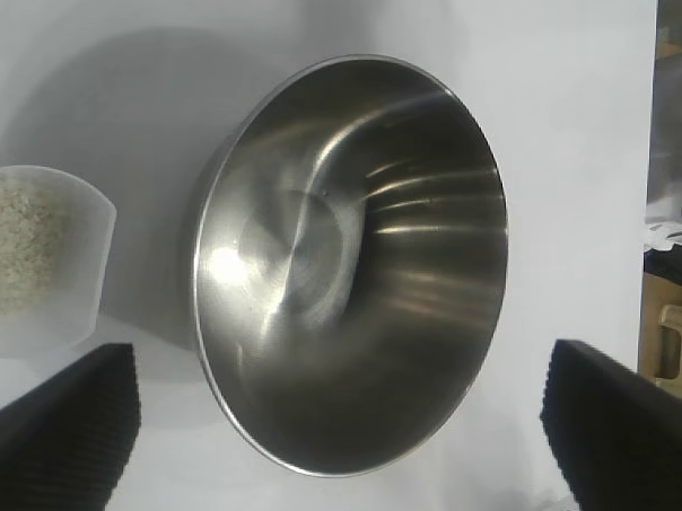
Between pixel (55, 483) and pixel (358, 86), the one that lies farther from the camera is pixel (358, 86).
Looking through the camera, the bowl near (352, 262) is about 15.1 inches away.
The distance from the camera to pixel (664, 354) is 82.8 inches.
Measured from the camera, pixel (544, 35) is 20.6 inches away.
